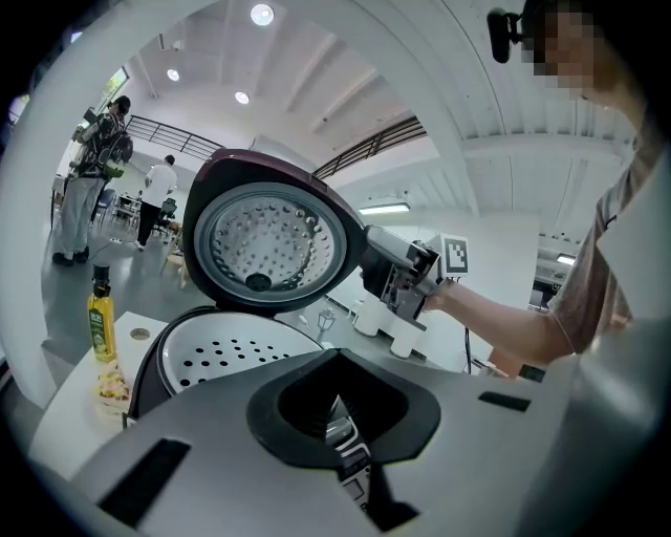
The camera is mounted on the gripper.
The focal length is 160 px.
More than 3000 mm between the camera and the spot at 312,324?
no

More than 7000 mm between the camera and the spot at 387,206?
no

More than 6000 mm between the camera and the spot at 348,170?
no

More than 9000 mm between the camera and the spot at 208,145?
no

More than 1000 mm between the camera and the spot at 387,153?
yes

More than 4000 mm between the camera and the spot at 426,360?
no

